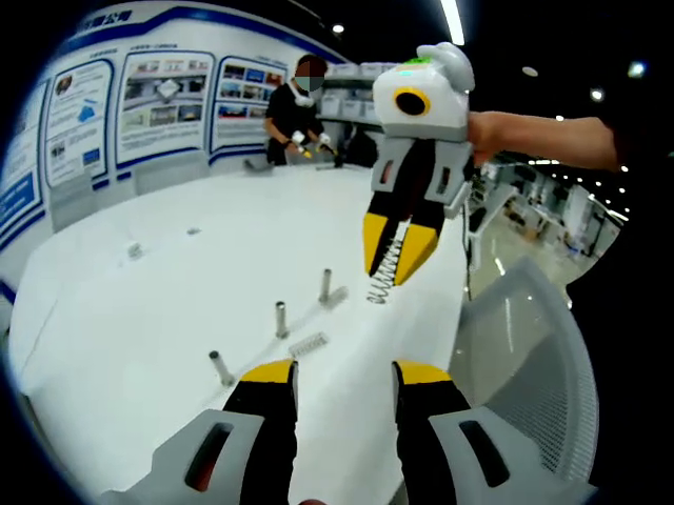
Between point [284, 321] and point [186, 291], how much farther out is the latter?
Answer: approx. 1.7 inches
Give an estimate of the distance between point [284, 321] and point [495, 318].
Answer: approx. 13.1 inches
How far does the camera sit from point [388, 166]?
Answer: approx. 7.1 inches
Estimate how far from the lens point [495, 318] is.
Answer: approx. 11.8 inches
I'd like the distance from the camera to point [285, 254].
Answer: approx. 17.8 inches
